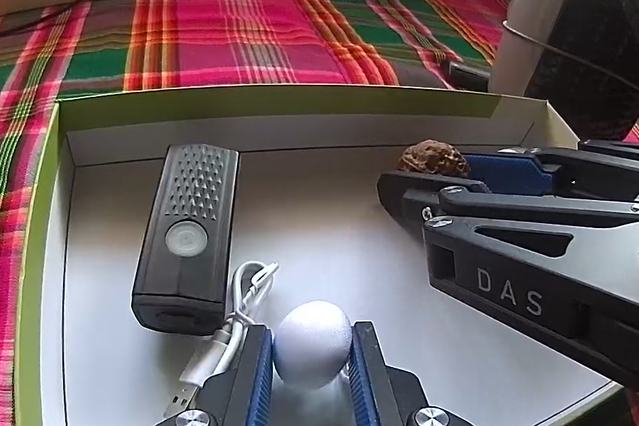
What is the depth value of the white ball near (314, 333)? Roughly 11.3 cm from the viewpoint.
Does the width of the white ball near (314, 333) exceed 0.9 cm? yes
